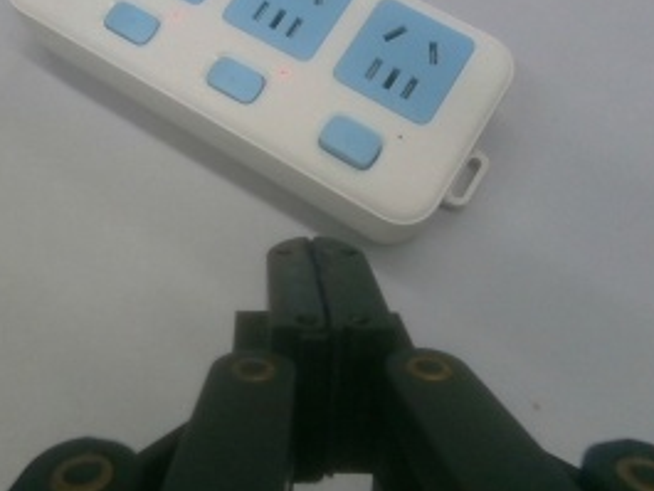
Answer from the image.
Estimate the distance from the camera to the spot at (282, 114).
16.6 cm.
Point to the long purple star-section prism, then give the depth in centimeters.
Not visible.
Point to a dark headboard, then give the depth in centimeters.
Can't see any dark headboard.
